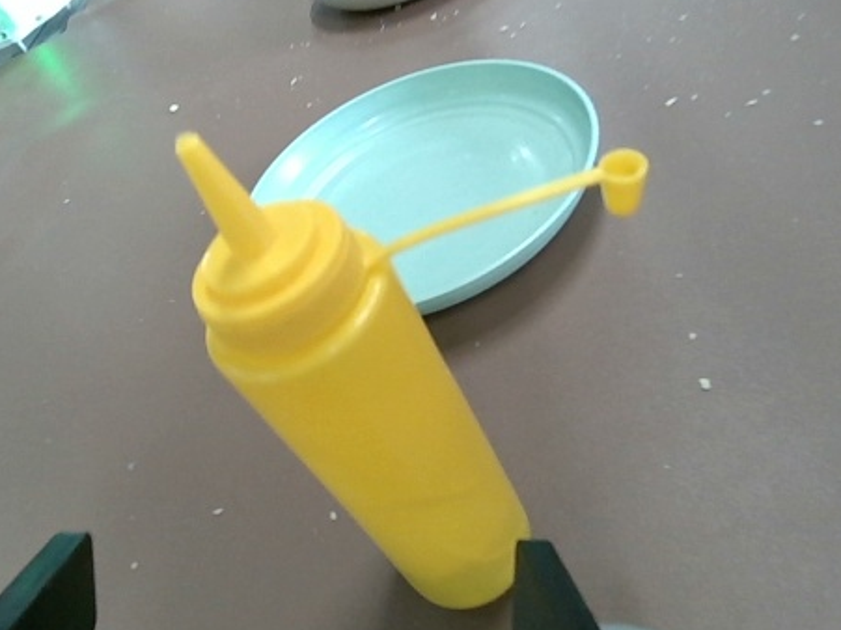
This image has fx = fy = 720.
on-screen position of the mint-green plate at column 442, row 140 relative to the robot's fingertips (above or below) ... Above.
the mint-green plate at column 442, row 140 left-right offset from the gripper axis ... Right by 6.3 cm.
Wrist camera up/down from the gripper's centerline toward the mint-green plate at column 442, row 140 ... Up.
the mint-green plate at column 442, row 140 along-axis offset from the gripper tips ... 27.6 cm.
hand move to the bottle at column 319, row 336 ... Right by 0.2 cm, up by 5.1 cm, back by 0.6 cm.
